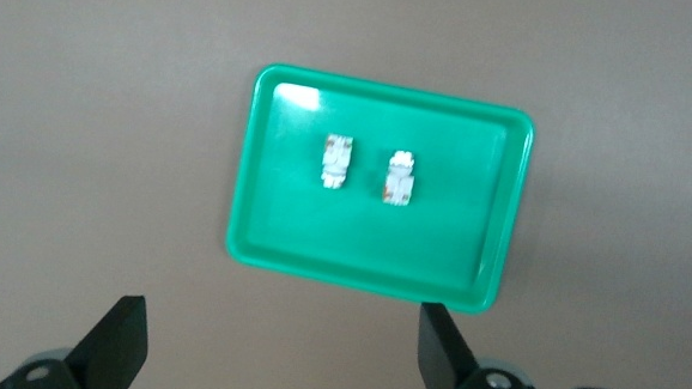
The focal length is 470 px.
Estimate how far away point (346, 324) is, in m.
0.601
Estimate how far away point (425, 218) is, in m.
0.582
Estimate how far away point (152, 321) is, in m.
0.620
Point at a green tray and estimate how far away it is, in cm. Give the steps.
Location: (437, 249)
Edge pixels: (241, 161), (514, 215)
Size in the image = sqrt((514 - 241)^2 + (215 - 161)^2) = 278 px
Actual size: about 33.9 cm
Depth = focal length * actual size / size in the image = 470 * 33.9 / 278 = 57.3 cm
